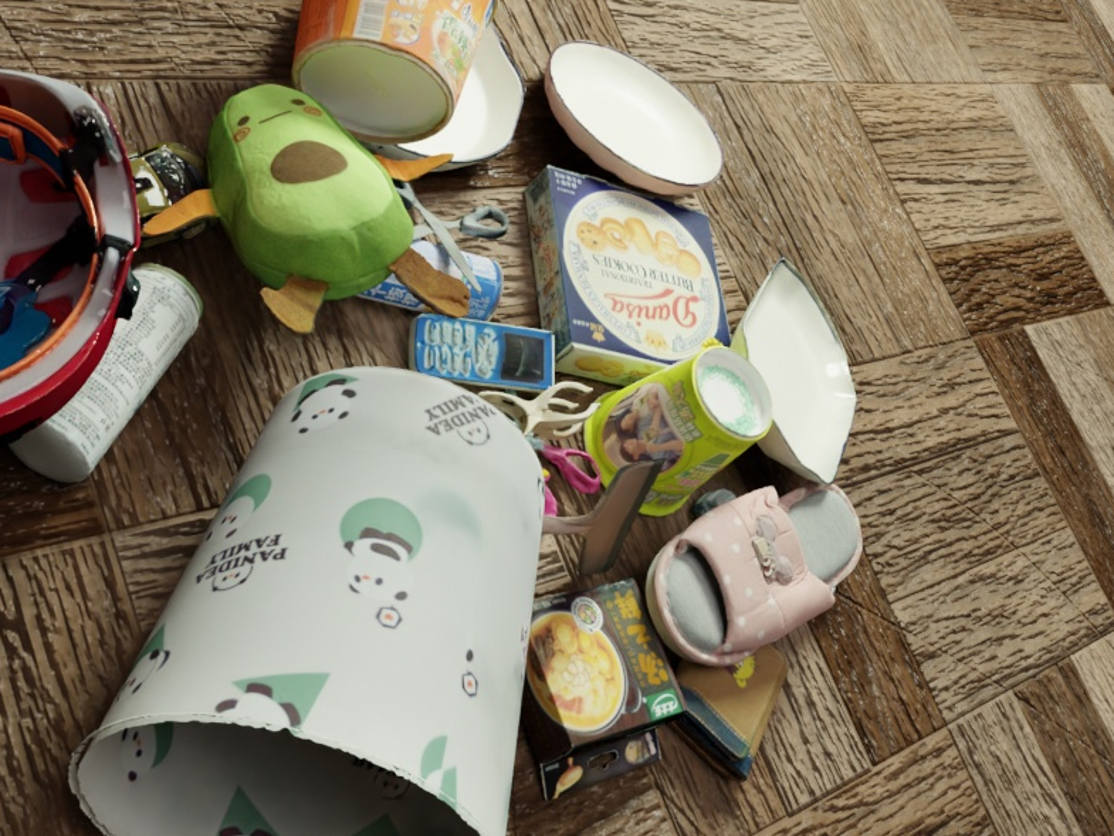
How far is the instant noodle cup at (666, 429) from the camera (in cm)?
102.7
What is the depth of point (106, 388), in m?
0.784
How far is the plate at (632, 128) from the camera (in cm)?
120.5
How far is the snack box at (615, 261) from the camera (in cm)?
112.5
